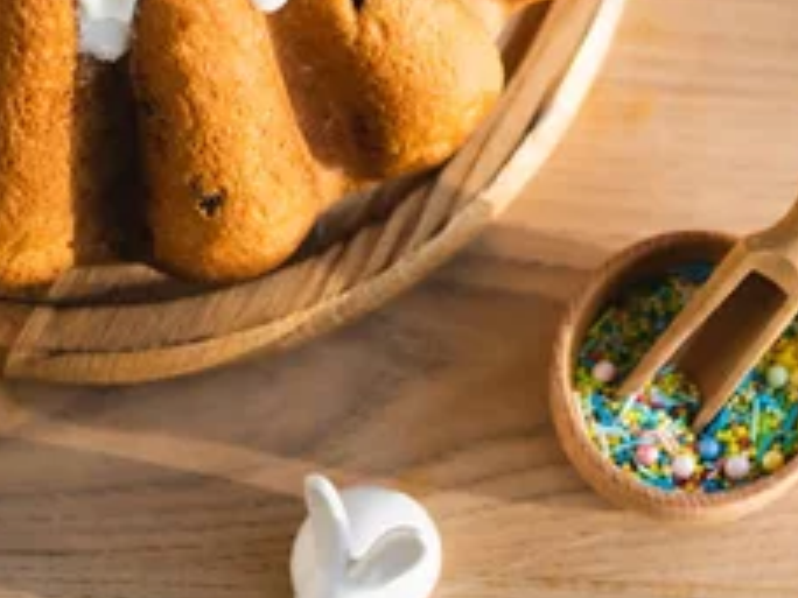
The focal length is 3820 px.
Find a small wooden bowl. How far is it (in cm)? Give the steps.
Pixel: (631, 484)
Endpoints: (586, 281), (778, 498)
Size in pixels = sqrt((778 - 586)^2 + (498 - 281)^2) = 290 px
Physical size ≈ 7.9 cm
Distance = focal length * physical size / size in pixels = 3820 * 7.9 / 290 = 104.1 cm
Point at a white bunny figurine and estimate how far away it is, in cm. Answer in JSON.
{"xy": [362, 564], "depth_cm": 101.6}
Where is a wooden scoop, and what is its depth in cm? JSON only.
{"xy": [761, 281], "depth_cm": 103.7}
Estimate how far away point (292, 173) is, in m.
1.013
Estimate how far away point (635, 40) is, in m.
1.092
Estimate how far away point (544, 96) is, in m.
1.055
